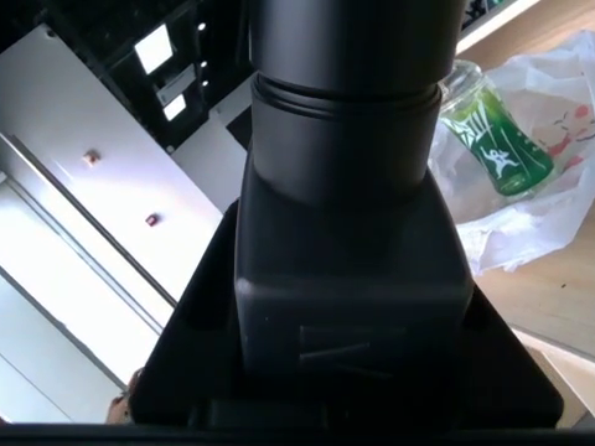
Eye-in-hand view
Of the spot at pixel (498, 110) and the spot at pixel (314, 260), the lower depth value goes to the spot at pixel (314, 260).
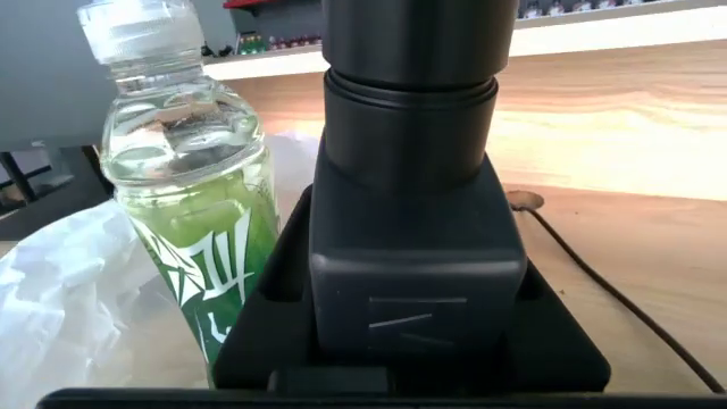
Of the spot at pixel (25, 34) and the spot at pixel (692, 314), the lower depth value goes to the spot at pixel (692, 314).
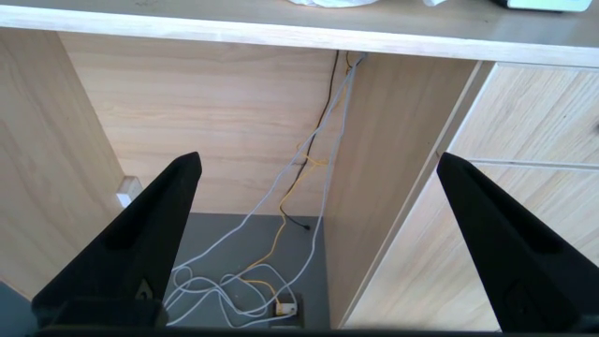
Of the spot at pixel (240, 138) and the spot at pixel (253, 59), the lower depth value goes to the spot at pixel (253, 59).
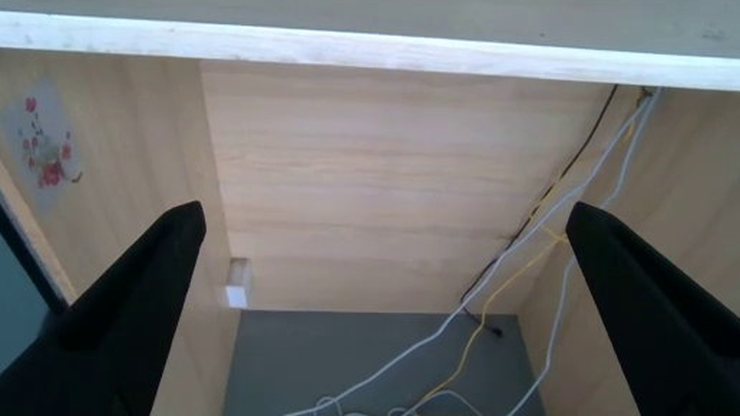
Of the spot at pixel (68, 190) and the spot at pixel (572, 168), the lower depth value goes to the spot at pixel (68, 190).
